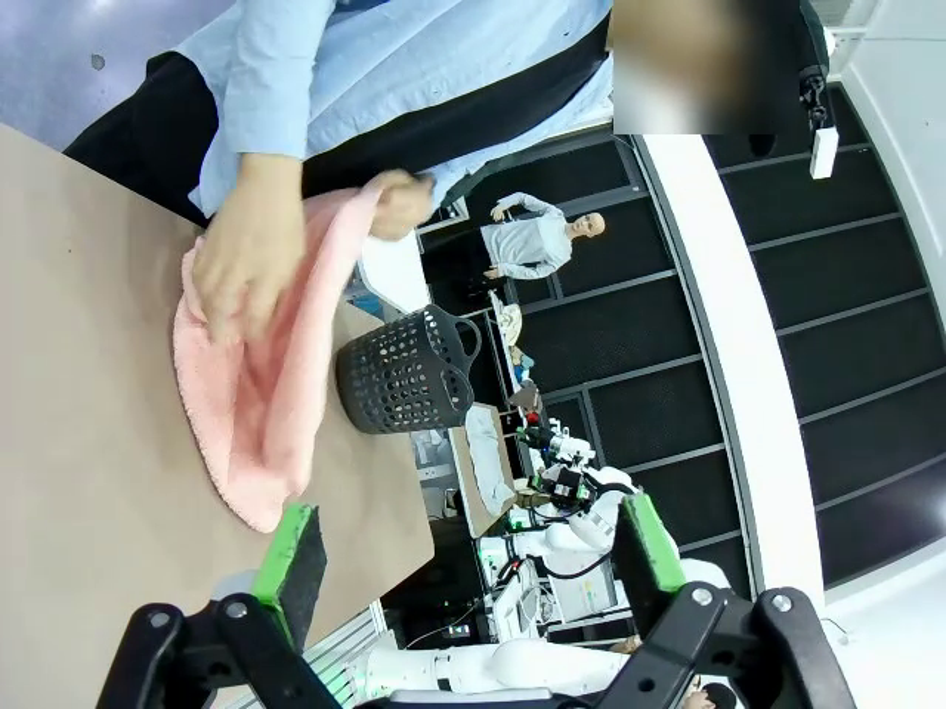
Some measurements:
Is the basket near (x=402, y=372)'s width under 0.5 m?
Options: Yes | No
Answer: Yes
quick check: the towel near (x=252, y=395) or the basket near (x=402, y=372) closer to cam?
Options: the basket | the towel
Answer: the towel
